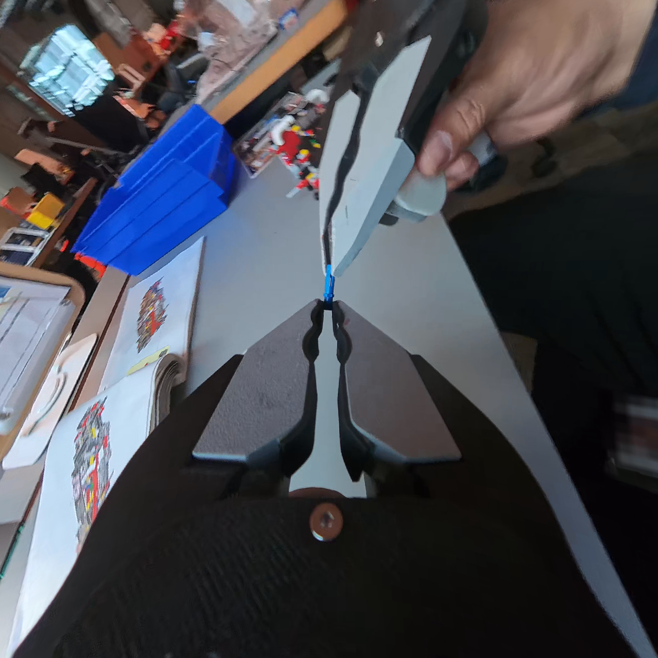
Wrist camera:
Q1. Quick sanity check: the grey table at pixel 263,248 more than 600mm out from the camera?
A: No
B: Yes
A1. A

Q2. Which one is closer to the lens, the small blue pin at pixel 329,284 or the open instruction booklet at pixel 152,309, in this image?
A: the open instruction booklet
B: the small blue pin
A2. B

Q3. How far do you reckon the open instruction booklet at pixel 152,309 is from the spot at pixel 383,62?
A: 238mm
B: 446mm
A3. B

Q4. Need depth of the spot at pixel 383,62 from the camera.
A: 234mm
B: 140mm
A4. B

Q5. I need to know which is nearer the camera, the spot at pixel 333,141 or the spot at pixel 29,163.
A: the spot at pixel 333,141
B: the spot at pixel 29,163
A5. A

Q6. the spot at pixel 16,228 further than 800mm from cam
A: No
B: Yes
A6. B

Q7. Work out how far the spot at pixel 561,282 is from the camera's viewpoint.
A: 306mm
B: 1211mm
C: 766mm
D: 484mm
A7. A

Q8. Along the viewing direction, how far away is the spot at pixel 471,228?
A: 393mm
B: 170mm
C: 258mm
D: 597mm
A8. A

